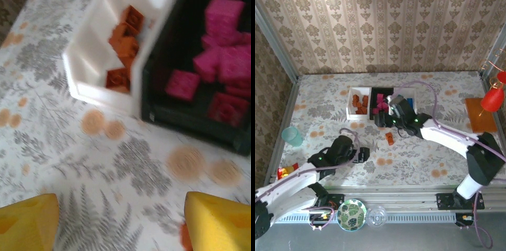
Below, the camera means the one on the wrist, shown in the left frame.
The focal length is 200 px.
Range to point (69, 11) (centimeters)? 42.6 cm
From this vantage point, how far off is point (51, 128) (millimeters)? 340 mm
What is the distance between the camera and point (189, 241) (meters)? 0.214 m
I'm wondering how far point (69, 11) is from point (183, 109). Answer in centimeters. 33.9 cm
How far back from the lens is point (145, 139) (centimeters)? 26.9 cm
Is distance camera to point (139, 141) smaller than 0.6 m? yes
